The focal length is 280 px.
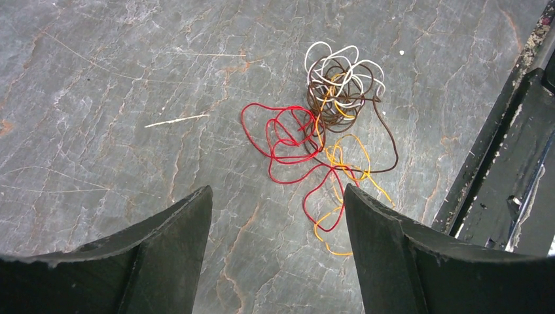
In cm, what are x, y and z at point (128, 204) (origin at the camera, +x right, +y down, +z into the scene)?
(-15.7, 4.9, 28.7)

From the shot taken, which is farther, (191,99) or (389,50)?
(389,50)

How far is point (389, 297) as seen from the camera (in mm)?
89

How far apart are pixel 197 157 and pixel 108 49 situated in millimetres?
163

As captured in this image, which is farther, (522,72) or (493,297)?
(522,72)

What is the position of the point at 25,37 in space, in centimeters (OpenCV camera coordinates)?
(-28.1, -13.1, 30.6)

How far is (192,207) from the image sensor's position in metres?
0.116

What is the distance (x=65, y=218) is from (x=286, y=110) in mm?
255

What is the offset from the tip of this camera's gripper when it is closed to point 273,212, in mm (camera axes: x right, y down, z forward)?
(-7, 42, 161)

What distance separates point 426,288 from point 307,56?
1.099 ft

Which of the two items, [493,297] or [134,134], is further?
[134,134]

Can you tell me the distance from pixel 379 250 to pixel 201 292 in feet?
0.786

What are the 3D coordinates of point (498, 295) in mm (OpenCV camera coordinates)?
(38, 24, 49)

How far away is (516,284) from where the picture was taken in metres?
0.045

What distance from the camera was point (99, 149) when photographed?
29.4cm

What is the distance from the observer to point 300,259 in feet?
0.998

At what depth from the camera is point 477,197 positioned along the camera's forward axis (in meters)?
0.357

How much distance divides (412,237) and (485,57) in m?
0.456

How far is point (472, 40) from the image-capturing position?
1.366 feet

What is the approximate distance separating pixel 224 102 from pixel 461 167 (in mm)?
313

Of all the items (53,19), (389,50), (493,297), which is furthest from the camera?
(389,50)

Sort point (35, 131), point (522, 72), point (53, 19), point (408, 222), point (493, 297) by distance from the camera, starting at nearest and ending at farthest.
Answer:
point (493, 297), point (408, 222), point (35, 131), point (53, 19), point (522, 72)

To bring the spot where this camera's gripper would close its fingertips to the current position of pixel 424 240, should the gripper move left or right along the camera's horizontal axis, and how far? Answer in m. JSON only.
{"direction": "right", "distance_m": 0.042}

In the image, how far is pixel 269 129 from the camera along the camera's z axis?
33.1 cm

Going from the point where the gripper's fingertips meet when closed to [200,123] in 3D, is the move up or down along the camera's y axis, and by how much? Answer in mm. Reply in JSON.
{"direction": "up", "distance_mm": 58}

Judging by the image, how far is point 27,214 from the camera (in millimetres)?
270

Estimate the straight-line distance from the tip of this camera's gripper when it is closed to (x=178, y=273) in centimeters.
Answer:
6.4
